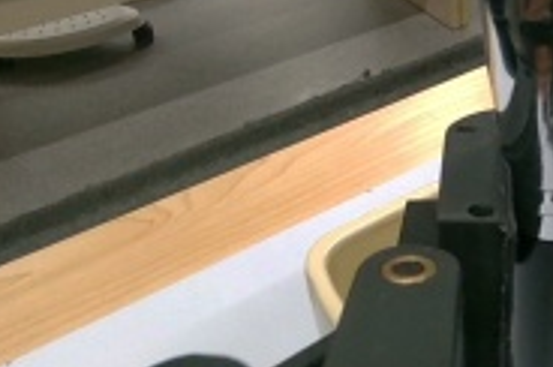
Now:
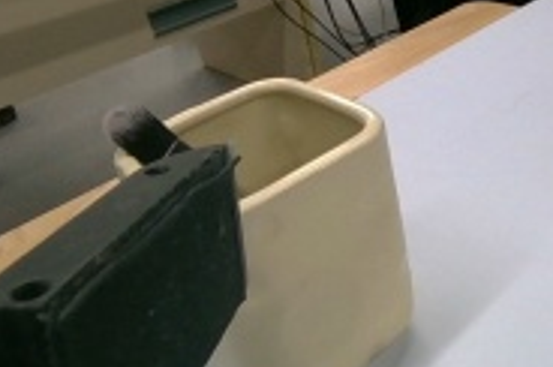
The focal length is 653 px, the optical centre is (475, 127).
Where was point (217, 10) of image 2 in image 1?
out of view
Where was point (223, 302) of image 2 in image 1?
on the gripper
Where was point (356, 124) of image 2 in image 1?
out of view
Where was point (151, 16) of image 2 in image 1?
out of view
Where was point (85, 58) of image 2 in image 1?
out of view
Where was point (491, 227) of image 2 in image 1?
out of view
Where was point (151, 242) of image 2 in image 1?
on the gripper
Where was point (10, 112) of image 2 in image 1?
out of view
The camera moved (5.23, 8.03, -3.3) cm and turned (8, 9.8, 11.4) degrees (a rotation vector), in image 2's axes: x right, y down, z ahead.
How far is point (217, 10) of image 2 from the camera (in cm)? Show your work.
Match in image 1: out of view, so can't triangulate
Depth by eye ≈ 151.5 cm
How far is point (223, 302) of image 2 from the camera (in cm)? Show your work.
Match in image 1: it moves with the camera, so can't triangulate
Depth by eye ≈ 8.5 cm
